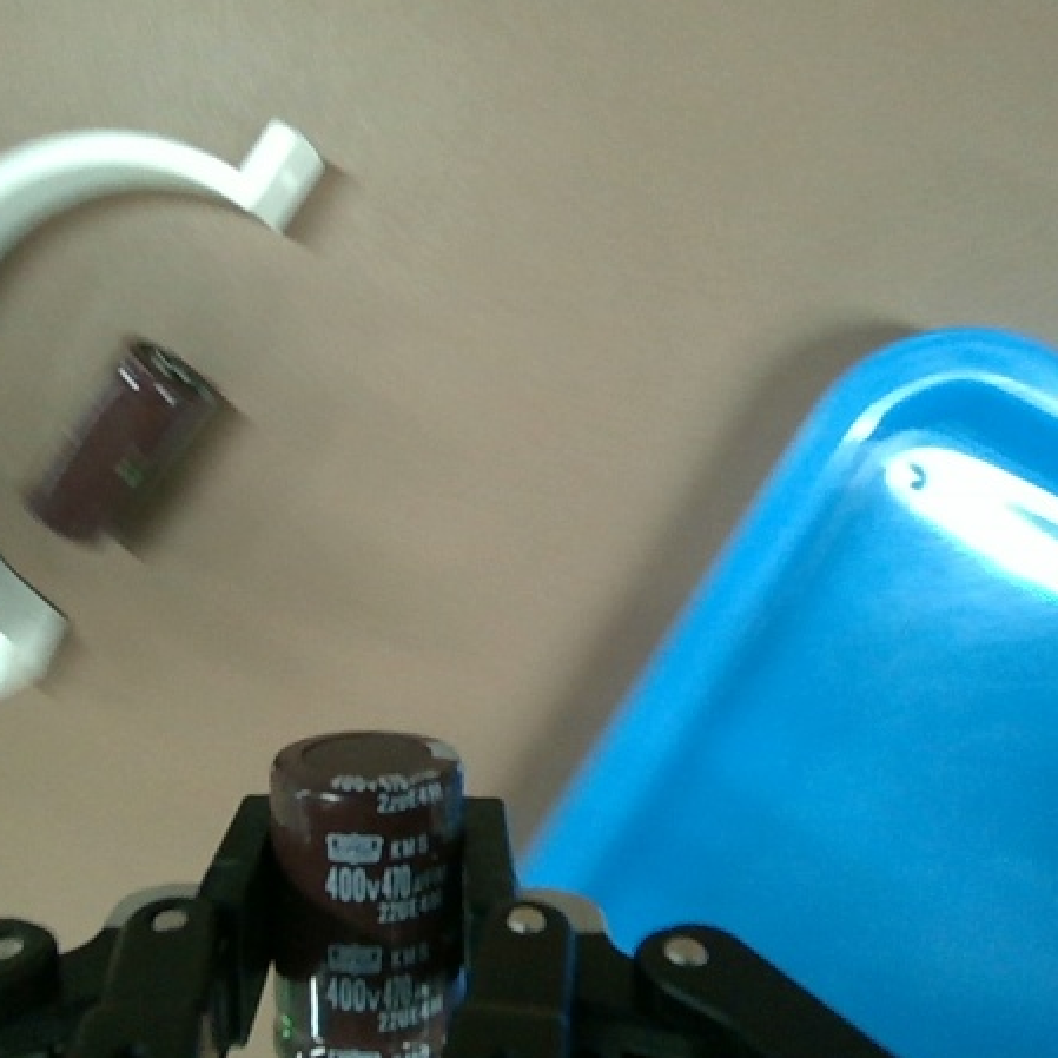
(1) Please tell me how long the dark brown capacitor seen at (154, 406) is.
(A) 14 centimeters (B) 29 centimeters (C) 6 centimeters (D) 3 centimeters
Solution: C
(2) Check whether the dark brown capacitor seen at (154, 406) measures more than 4 centimeters from side to side.
(A) No (B) Yes
Solution: A
(3) Report the point-to-point distance between the dark brown capacitor seen at (154, 406) and the white curved bracket seen at (45, 177).
(A) 8 centimeters (B) 4 centimeters
Solution: A
